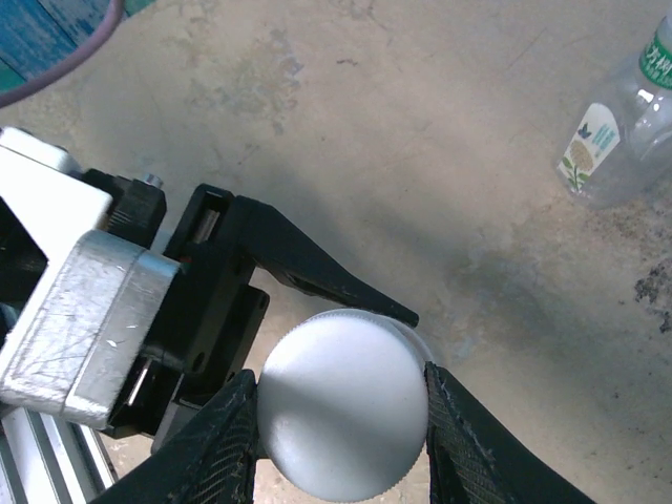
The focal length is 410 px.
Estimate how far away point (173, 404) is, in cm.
14.2
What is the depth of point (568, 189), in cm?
32.8
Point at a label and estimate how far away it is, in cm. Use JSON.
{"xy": [595, 137], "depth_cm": 26.7}
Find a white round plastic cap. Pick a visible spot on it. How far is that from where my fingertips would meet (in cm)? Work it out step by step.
Where the fingertips would meet: pixel (342, 389), depth ≈ 9.6 cm
White round plastic cap: pixel (341, 414), depth ≈ 8.6 cm
Forward = object depth − fingertip depth = 8.6 − 9.6 = -1.0 cm
Right of the fingertips ≈ 0.0 cm
Down from the fingertips ≈ 0.2 cm
Distance = √(forward² + right² + down²) = √((-1.0)² + 0.0² + 0.2²) = 1.0 cm
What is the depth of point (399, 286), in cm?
32.1
